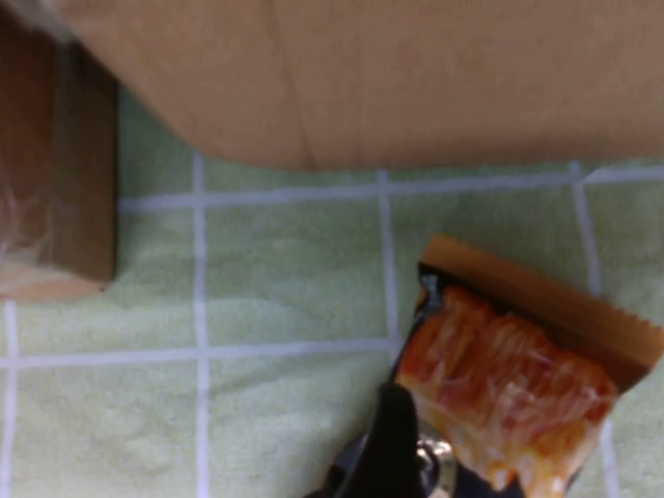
is the small orange snack packet seen at 507,394 closer than 30 cm to the camera
yes
Distance from the small orange snack packet seen at 507,394 to the surface at 40,248? Use a full sentence.
The actual distance between the surface at 40,248 and the small orange snack packet seen at 507,394 is close to 10.3 cm.
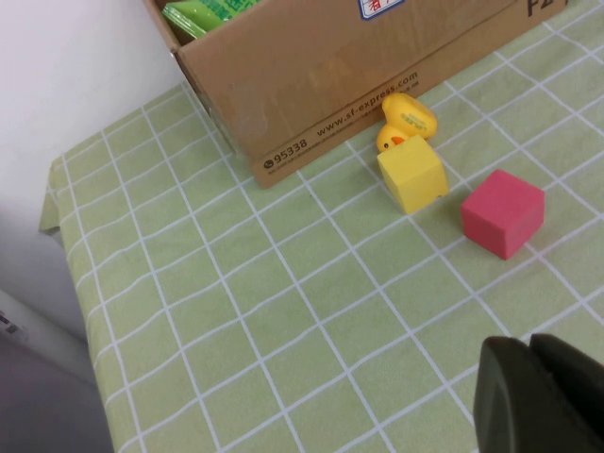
is the yellow block seen at 411,176 closer than 20 cm to the camera
no
Distance from the red block seen at 504,213 to the surface at 71,87? Use a full sentence.
The actual distance between the surface at 71,87 and the red block seen at 504,213 is close to 44.8 cm.
